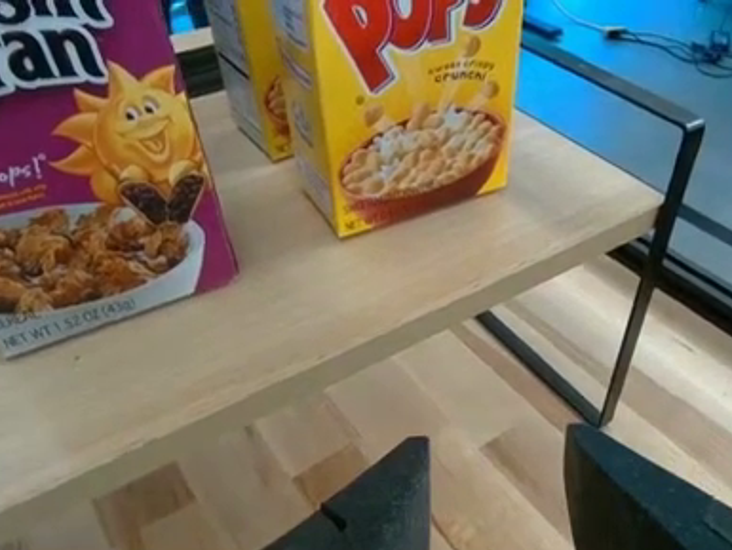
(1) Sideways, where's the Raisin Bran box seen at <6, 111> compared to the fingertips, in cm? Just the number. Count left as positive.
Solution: 11.4
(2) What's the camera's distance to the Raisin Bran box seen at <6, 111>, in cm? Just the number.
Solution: 14.5
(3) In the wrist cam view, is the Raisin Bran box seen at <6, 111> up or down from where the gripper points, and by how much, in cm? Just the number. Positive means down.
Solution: -5.6
